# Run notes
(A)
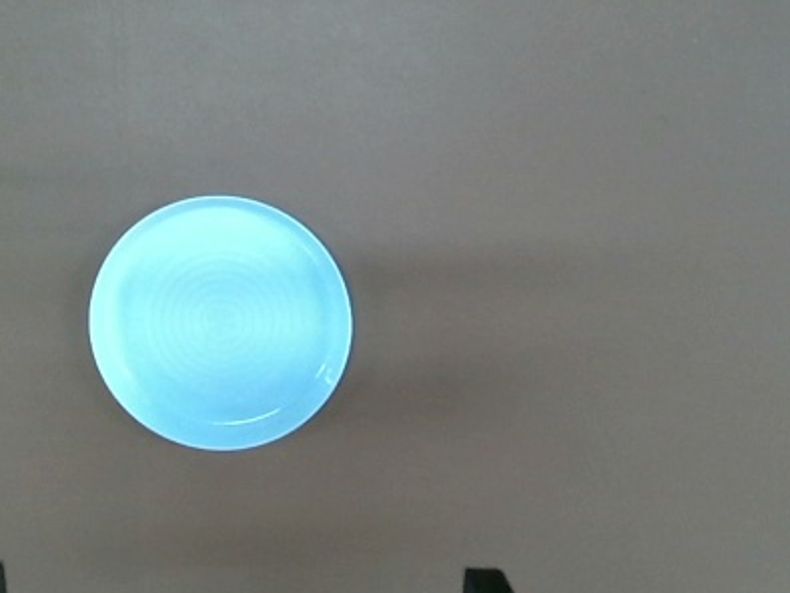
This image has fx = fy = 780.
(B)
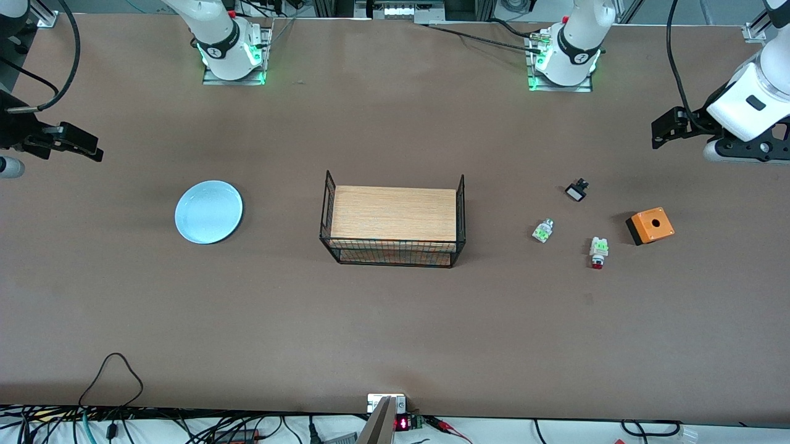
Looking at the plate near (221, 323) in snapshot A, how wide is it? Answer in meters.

0.19

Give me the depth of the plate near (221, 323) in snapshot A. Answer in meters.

0.56

